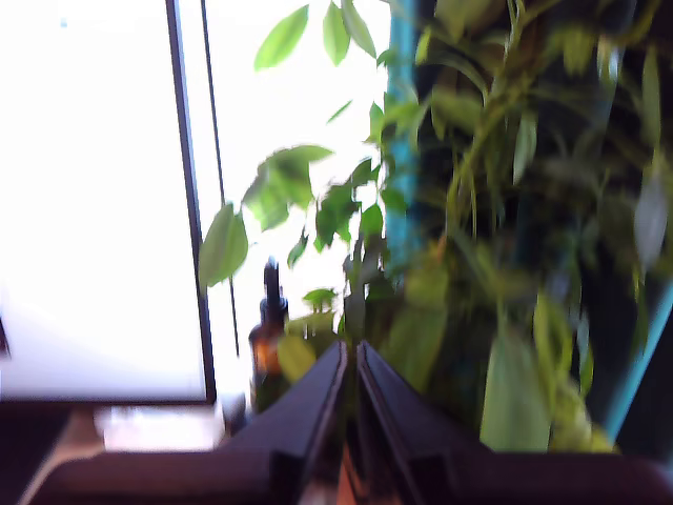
the point at (16, 294) behind the point at (181, 24) (depth):
0.06 m
the point at (211, 334) depth from viewpoint:
0.39 m
range to the point at (188, 255):
0.36 m
closer to viewer the point at (143, 113) vs the point at (518, 101):
the point at (143, 113)
